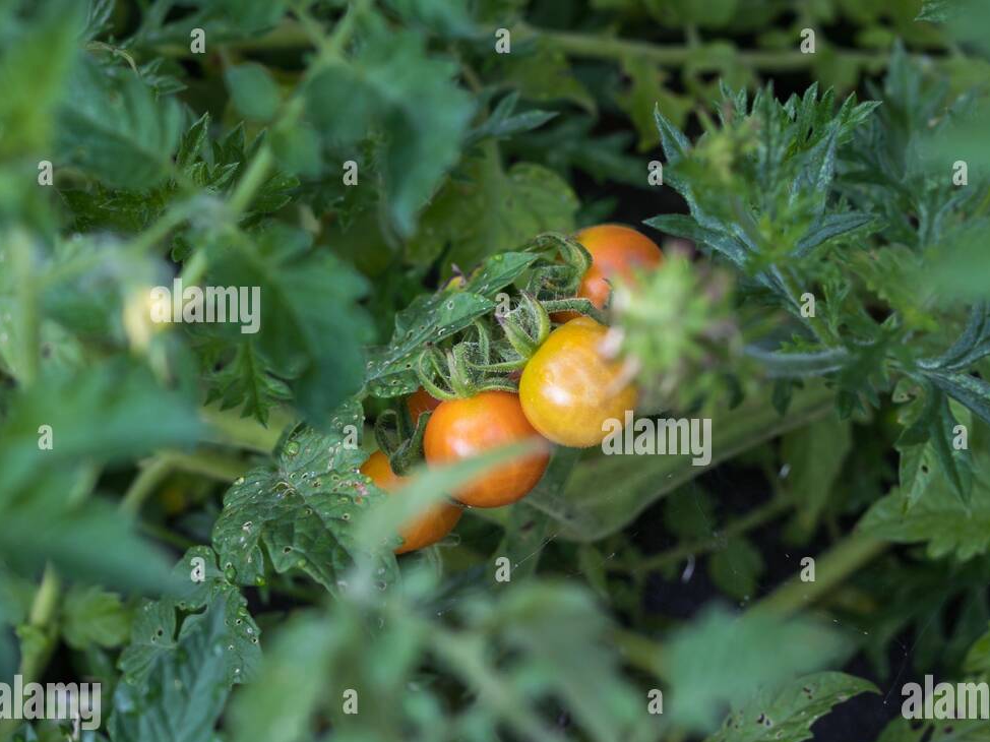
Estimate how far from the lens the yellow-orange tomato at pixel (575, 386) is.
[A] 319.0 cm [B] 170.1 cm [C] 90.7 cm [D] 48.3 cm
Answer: [D] 48.3 cm
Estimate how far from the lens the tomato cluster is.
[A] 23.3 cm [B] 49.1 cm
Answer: [B] 49.1 cm
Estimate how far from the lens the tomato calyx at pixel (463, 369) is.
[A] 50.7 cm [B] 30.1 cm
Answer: [A] 50.7 cm
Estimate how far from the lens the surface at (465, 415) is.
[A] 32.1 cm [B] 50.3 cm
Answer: [B] 50.3 cm
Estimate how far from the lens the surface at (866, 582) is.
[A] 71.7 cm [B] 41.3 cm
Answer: [A] 71.7 cm
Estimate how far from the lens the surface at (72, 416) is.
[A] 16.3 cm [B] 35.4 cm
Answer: [B] 35.4 cm
